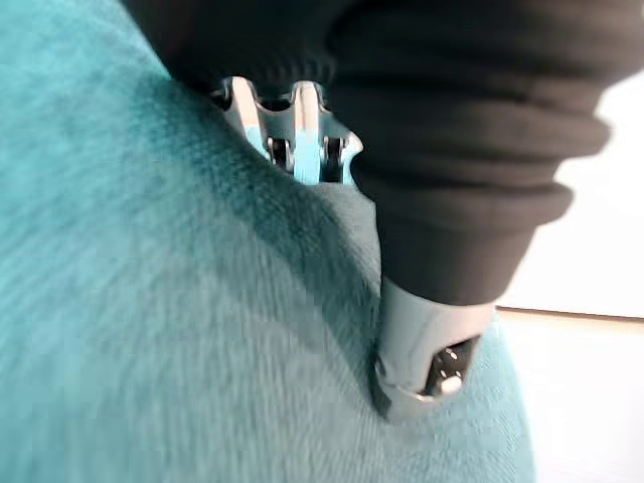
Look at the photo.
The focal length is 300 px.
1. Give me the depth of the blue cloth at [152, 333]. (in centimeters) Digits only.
6.3
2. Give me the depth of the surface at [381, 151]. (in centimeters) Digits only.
6.1
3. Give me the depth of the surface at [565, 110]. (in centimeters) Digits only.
5.3
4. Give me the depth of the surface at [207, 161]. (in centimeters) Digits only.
7.9
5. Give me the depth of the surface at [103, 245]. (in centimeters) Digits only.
6.2
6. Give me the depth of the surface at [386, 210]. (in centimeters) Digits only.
6.6
